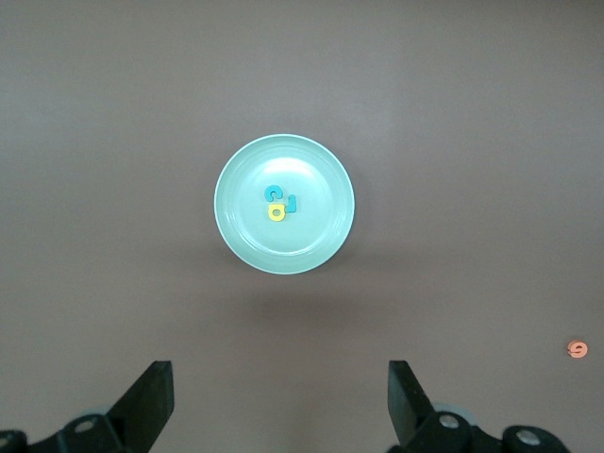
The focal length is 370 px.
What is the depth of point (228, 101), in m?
0.519
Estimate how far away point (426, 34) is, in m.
0.501
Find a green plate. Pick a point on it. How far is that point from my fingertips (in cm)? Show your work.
Where the fingertips would meet: at (281, 368), depth ≈ 16.4 cm
Green plate: at (284, 249), depth ≈ 54.1 cm
Forward = object depth - fingertip depth = 54.1 - 16.4 = 37.7 cm
Right of the fingertips ≈ -2.0 cm
Down from the fingertips ≈ -3.4 cm
Straight-line distance = √(forward² + right² + down²) = √(37.7² + (-2.0)² + (-3.4)²) = 37.9 cm
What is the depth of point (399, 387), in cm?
13.0
